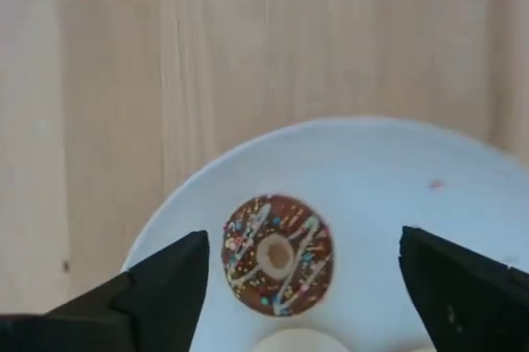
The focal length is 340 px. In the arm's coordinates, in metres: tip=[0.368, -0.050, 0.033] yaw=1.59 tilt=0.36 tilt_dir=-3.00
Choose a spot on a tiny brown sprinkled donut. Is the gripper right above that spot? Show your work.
Tiny brown sprinkled donut: at (278, 255)
Where the gripper would land: (300, 231)
Error right in the image ≈ -0.008 m
Error up in the image ≈ -0.009 m
Image right, in the arm's axes = (cos(yaw), sin(yaw)) = (cos(1.59), sin(1.59)) = (-0.019, 1.000)
Image up, in the arm's axes = (-sin(yaw), cos(yaw)) = (-1.000, -0.019)
Move = error right × image right + error up × image up = -0.008 × (-0.019, 1.000) + (-0.009) × (-1.000, -0.019) = (0.009, -0.008) m
Target = tip + move = (0.368, -0.050) + (0.009, -0.008) = (0.377, -0.058) m
Distance to move = √(0.009² + (-0.008)²) = 0.012 m
Lined up (within 0.02 m)? 0.012 < 0.02, so yes
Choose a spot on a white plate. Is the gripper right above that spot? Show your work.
White plate: at (424, 195)
Where the gripper would land: (300, 231)
Error right in the image ≈ 0.054 m
Error up in the image ≈ 0.012 m
Image right, in the arm's axes = (cos(yaw), sin(yaw)) = (cos(1.59), sin(1.59)) = (-0.019, 1.000)
Image up, in the arm's axes = (-sin(yaw), cos(yaw)) = (-1.000, -0.019)
Move = error right × image right + error up × image up = 0.054 × (-0.019, 1.000) + 0.012 × (-1.000, -0.019) = (-0.013, 0.054) m
Target = tip + move = (0.368, -0.050) + (-0.013, 0.054) = (0.355, 0.004) m
Distance to move = √((-0.013)² + 0.054²) = 0.056 m
Lined up (within 0.02 m)? 0.056 ≥ 0.02, so no
